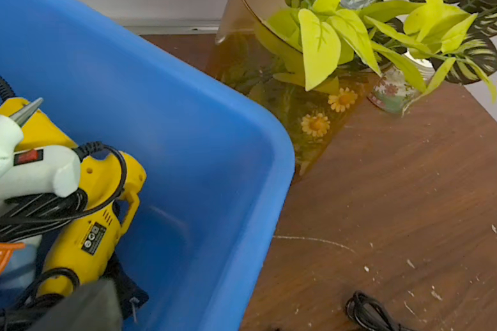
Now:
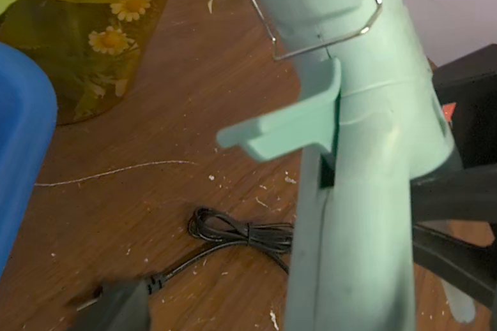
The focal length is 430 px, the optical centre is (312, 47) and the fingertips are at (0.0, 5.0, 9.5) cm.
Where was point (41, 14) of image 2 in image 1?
[270, 94]
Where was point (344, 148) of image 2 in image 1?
out of view
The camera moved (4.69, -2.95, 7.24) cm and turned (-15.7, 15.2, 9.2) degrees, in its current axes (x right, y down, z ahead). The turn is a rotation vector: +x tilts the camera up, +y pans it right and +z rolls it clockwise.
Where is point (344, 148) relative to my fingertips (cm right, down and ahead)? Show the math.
Match in image 1: out of view, so can't triangulate
Estimated depth ≈ 11.6 cm
Right of the camera ≈ 0.9 cm
Down from the camera ≈ 2.5 cm
Offset = (right, down, depth) − fingertips = (0.9, 2.5, 11.6) − (0.0, 5.0, 9.5) = (0.9, -2.5, 2.1) cm
If I closed now, would that point be between the fingertips? no
